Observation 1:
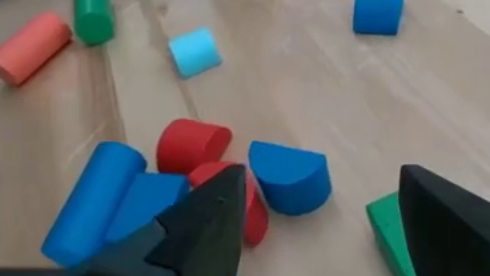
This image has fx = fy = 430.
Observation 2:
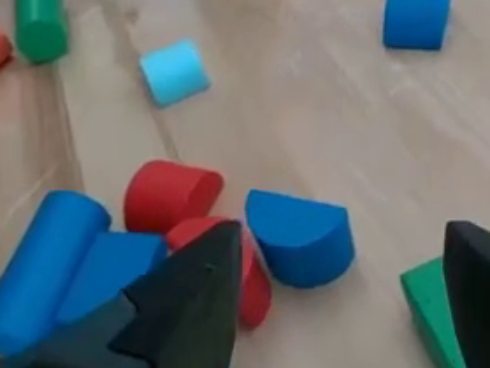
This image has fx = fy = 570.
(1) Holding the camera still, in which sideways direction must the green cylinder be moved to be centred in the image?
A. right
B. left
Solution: A
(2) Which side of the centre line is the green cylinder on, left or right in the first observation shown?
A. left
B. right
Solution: A
